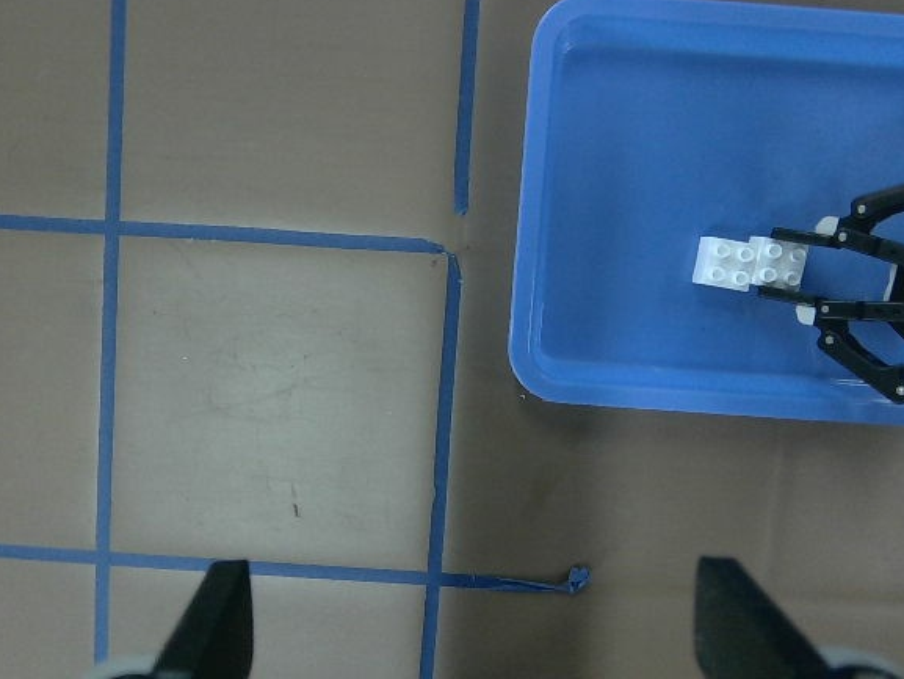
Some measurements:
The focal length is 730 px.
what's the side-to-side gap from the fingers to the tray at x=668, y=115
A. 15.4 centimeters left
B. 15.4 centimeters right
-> B
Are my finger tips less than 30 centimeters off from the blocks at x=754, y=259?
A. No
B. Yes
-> A
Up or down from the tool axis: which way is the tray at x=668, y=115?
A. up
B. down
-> A
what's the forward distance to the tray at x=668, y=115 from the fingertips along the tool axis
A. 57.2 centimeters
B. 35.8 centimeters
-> B
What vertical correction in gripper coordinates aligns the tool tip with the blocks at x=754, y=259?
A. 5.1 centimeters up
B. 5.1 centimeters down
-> A
